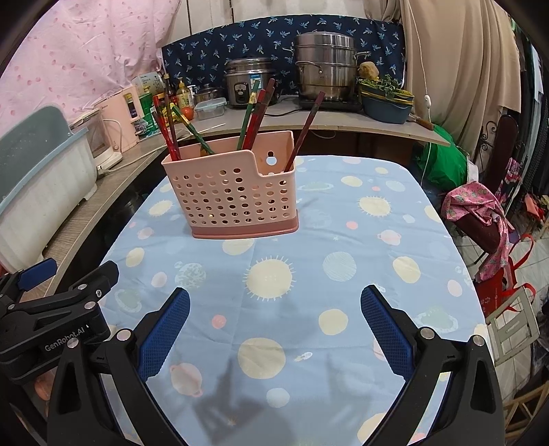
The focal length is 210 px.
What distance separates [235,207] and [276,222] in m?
0.067

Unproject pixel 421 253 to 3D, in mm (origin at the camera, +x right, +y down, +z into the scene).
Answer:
(231, 36, 278)

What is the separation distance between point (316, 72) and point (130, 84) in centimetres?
98.3

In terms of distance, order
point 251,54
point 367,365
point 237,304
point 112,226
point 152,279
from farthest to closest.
1. point 251,54
2. point 112,226
3. point 152,279
4. point 237,304
5. point 367,365

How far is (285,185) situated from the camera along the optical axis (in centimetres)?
28.4

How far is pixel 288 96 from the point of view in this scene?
1061 mm

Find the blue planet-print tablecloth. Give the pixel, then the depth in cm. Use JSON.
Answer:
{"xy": [309, 274], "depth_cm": 27.9}

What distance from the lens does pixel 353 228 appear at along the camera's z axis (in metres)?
0.330

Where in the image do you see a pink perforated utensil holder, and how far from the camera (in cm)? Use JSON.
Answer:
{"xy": [233, 192], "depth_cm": 28.5}

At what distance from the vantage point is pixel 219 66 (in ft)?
3.107

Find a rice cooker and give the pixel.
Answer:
[250,80]

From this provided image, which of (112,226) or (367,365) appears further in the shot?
(112,226)

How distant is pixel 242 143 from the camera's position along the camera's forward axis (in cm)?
28.7

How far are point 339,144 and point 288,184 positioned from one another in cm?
62.8

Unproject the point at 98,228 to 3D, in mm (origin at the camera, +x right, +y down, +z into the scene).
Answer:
(-672, -9, 598)

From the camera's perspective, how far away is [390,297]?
0.775 ft

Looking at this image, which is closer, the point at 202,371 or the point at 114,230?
the point at 202,371

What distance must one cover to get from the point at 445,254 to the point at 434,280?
67mm

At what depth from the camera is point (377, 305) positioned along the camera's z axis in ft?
0.296

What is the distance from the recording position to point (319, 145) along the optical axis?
79.2 centimetres
